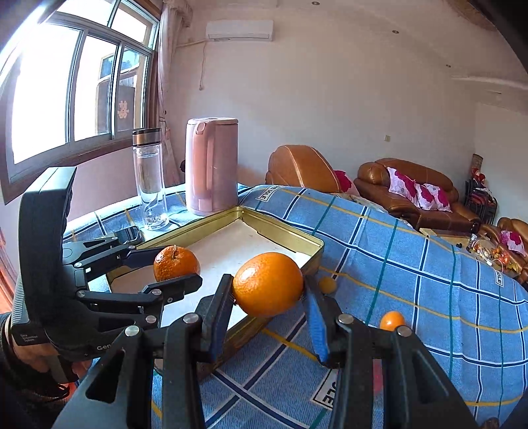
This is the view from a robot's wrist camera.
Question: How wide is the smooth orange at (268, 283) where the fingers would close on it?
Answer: 0.038 metres

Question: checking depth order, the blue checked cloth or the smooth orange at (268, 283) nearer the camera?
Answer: the smooth orange

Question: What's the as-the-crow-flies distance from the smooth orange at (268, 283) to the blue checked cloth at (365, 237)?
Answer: 0.336 metres

